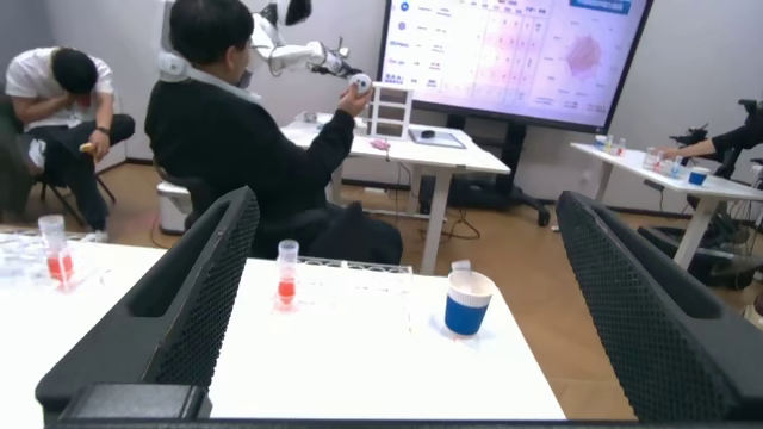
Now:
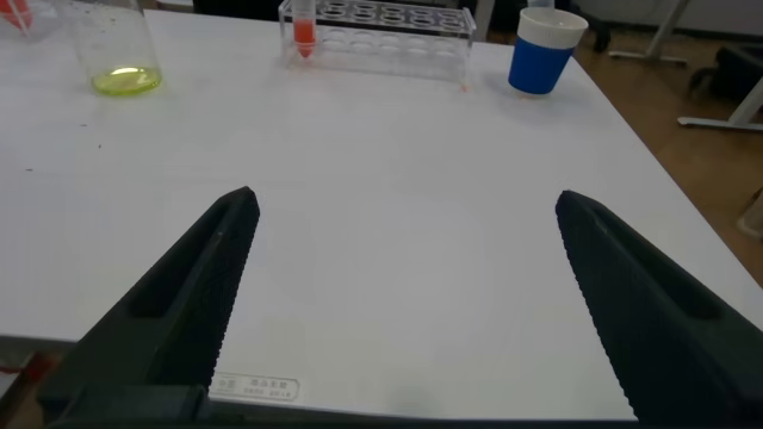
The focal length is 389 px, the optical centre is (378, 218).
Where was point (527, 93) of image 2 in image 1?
[459, 334]
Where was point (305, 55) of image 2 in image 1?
[287, 302]
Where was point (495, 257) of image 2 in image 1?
out of view
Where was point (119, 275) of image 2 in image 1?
out of view
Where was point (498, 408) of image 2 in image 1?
out of view
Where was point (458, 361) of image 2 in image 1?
out of view
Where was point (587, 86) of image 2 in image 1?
[506, 321]
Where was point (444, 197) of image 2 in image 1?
out of view
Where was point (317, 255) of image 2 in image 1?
out of view
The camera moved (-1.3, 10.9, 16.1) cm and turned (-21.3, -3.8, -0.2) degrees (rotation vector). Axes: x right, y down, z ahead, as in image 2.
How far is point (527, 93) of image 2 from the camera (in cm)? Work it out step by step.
Same point in image 1: (459, 334)
Lens distortion: small
With the camera's turn undone = (459, 334) rotated by (21.3, 3.8, 0.2) degrees = (483, 187)
Shift in y = 187 - 93 = 94 px
Pixels from centre = 187 - 218 = -31 px
Depth = (focal length × move down - pixels from centre × move ahead) / shift = (389 × 10.9 - (-31) × 16.1) / 94 = (4240.1 - (-499.1)) / 94 = 4739.2 / 94 = 50.4 cm
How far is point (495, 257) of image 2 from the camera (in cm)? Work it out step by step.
Same point in image 1: out of view, so can't triangulate
Depth ≈ 29.9 cm
